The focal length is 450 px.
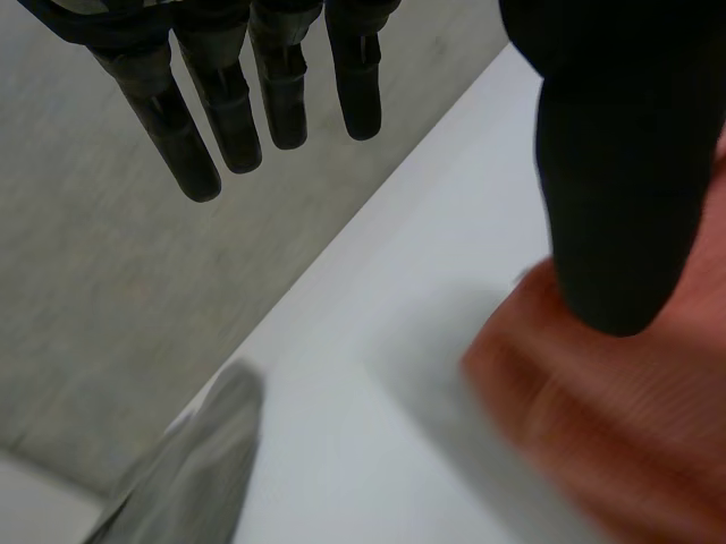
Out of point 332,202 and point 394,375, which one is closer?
point 394,375

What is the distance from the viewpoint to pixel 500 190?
1.145 feet

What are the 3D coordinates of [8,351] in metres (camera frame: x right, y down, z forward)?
(-0.436, 0.093, 0.541)

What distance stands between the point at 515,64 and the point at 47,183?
1.906 ft

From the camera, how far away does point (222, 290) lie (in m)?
0.60

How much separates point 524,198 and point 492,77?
34.6cm

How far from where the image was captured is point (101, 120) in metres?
0.52

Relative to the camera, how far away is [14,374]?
0.55 m

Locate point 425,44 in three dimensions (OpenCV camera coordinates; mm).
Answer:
(86, -321, 614)

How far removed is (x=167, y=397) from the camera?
2.004 ft

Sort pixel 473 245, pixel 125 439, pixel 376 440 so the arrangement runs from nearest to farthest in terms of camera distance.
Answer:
pixel 376 440 < pixel 473 245 < pixel 125 439

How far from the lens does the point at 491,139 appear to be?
43.4 cm

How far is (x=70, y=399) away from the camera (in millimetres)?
574

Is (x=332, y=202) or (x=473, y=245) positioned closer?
(x=473, y=245)

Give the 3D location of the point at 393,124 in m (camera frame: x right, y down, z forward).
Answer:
(0.041, -0.213, 0.624)

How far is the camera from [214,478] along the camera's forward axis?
1.066 ft

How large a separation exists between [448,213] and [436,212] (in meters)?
0.03

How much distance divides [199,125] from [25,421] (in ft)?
1.43

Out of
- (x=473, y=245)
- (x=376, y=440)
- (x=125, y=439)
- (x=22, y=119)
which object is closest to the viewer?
(x=376, y=440)

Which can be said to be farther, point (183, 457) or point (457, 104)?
point (457, 104)

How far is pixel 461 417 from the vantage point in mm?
224

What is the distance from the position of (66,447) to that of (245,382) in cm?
34.6

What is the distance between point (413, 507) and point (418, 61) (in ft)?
1.90
